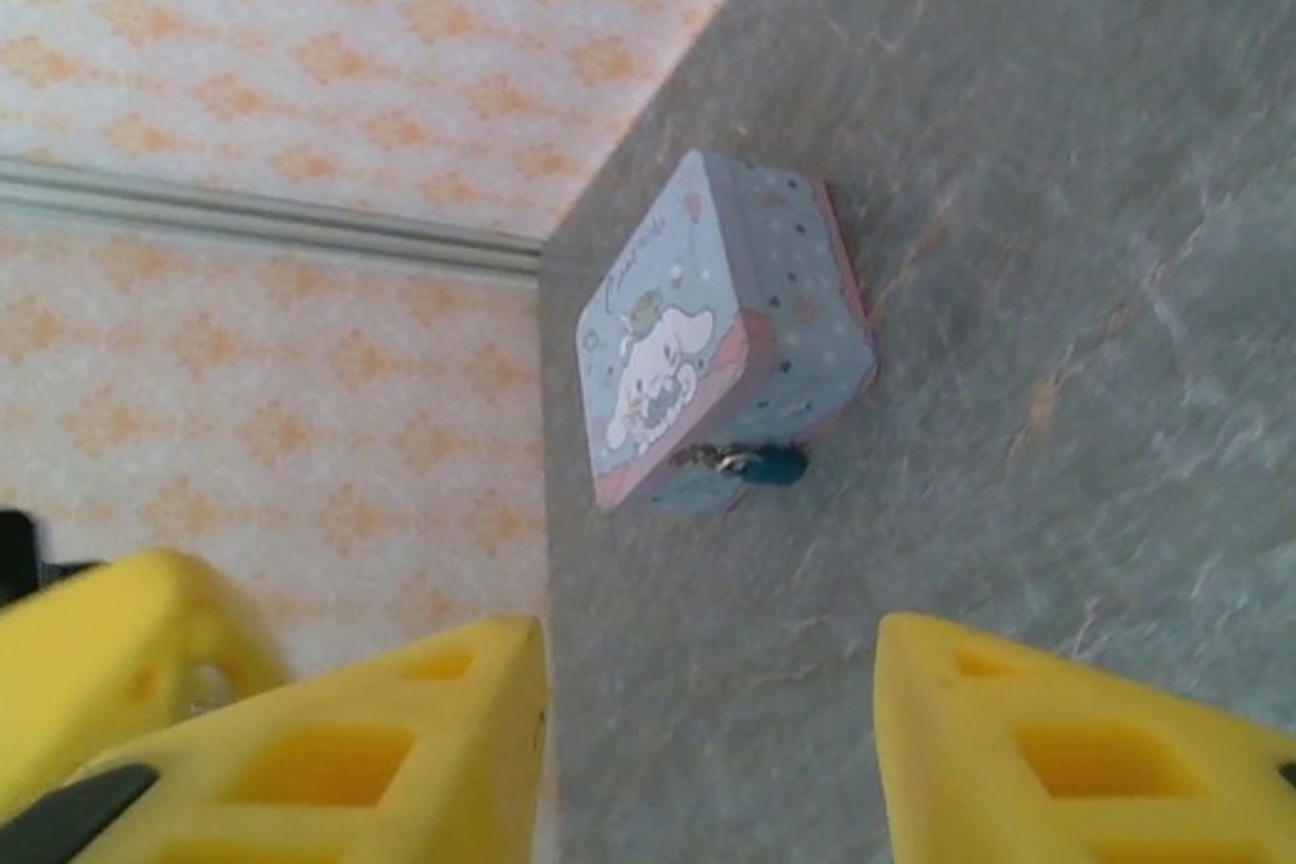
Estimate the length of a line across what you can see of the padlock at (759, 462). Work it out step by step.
Actual size ≈ 6.7 cm
Edge pixels: (677, 455), (805, 467)
Size in pixels = √((805 - 677)² + (467 - 455)²) = 129 px
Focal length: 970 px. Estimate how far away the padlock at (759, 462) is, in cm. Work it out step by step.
Depth = focal length · actual size / size in pixels = 970 · 6.7 / 129 = 50.4 cm
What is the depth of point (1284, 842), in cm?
5.6
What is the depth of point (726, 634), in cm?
54.5
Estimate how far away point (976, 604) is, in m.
0.381
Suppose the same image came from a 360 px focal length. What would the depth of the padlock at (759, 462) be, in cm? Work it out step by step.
Depth = focal length · actual size / size in pixels = 360 · 6.7 / 129 = 18.7 cm
